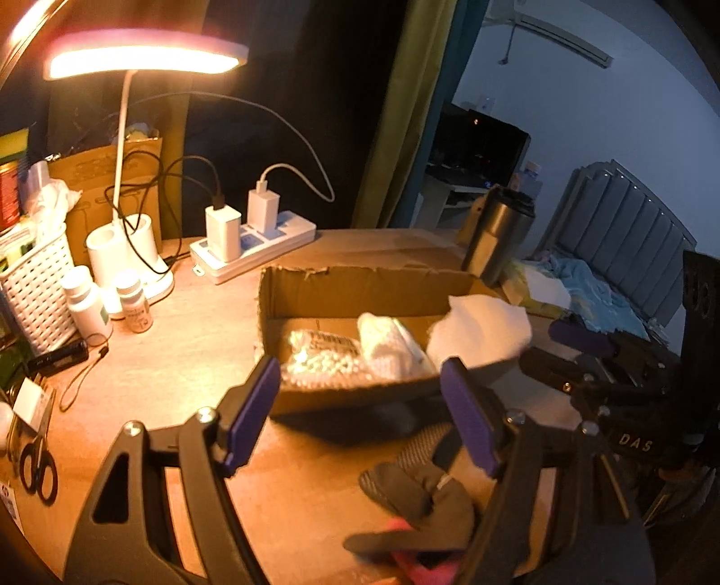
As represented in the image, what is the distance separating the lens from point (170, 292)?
0.905 feet

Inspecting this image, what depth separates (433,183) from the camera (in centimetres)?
113.0

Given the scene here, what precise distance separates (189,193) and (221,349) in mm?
395

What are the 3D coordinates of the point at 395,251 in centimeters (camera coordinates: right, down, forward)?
(6.6, -6.7, 47.4)

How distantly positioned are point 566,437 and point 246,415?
106mm

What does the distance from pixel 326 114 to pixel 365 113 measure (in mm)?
161

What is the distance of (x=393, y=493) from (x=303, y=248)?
0.351 m

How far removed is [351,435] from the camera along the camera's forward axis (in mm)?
211

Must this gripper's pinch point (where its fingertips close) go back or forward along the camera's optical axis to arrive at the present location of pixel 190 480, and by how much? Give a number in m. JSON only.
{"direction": "back", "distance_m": 0.085}

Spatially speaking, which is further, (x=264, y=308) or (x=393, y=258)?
(x=393, y=258)

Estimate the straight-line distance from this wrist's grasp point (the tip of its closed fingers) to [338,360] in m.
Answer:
0.070

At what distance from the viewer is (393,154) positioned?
848mm

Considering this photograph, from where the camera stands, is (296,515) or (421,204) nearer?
(296,515)

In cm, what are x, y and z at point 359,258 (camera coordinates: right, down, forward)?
(0.3, -4.9, 42.8)

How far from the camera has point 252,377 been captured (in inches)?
3.69

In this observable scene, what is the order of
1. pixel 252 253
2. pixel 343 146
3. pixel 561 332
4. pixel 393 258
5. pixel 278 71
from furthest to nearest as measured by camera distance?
pixel 343 146, pixel 278 71, pixel 393 258, pixel 252 253, pixel 561 332

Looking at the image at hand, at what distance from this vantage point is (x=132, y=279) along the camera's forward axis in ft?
0.638

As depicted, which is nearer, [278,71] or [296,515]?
[296,515]

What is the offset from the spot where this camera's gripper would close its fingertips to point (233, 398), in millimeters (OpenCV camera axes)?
(-42, 2, -49)

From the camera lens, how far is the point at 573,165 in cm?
138.9

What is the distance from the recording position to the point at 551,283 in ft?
1.317

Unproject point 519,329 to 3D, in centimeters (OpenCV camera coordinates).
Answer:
(17.3, 4.2, 25.7)

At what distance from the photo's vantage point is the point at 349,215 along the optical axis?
3.470 feet

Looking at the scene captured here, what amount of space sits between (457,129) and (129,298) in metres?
1.765

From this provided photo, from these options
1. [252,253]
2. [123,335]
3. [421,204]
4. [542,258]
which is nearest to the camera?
[123,335]

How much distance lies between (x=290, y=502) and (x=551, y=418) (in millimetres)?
309

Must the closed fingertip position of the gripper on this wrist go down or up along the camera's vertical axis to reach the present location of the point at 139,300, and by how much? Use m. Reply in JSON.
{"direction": "up", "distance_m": 0.025}
